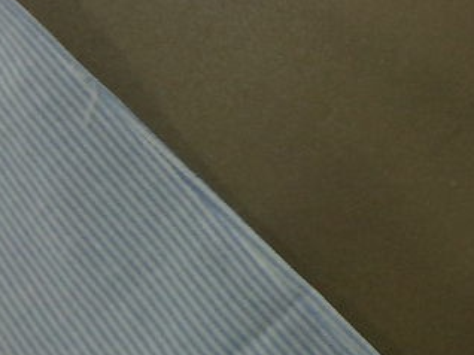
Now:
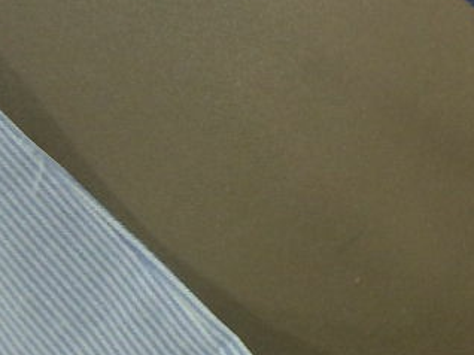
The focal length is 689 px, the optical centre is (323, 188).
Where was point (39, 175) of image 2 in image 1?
[91, 104]
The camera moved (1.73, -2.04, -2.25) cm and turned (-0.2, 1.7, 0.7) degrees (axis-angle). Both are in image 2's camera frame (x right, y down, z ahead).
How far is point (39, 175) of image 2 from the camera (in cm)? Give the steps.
Match in image 1: (91, 104)
Lens distortion: small
Without the rotation = (91, 104) rotated by (0.2, -1.7, -0.7) degrees = (67, 104)
Parallax in y = 104 - 175 = -71 px
Pixels from centre = 104 - 188 = -84 px
Depth = (focal length * move down - pixels from centre * move ahead) / parallax = (689 * (-2.04) - (-84) * (-2.25)) / (-71) = (-1405.56 - 189) / (-71) = -1594.56 / (-71) = 22.5 cm
